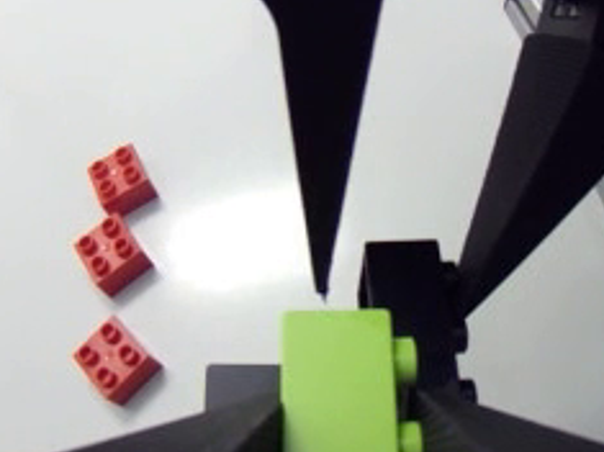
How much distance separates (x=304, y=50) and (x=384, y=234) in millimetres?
206

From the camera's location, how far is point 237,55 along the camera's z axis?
38.2 centimetres

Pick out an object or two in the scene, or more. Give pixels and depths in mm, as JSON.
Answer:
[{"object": "lime brick", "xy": [343, 399], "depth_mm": 105}]

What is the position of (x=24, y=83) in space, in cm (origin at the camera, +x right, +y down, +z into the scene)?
(-21.4, -10.9, 40.3)

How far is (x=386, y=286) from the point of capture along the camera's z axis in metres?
0.14

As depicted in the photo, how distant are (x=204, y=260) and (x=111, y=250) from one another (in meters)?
0.05

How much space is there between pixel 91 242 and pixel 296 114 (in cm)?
21.9

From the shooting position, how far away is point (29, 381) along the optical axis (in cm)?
29.1

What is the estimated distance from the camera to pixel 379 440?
0.10 m

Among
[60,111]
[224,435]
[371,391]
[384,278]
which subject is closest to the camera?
[224,435]

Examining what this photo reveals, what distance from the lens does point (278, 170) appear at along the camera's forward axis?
0.33 metres

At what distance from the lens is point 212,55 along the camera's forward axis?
386 mm

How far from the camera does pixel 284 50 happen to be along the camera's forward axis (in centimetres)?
10.8

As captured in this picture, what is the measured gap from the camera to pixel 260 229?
316 mm

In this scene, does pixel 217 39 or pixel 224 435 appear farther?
pixel 217 39

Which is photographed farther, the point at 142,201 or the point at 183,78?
the point at 183,78

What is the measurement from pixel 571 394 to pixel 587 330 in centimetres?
3.5

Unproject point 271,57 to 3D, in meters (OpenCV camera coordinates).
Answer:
(-0.021, -0.111, 0.377)
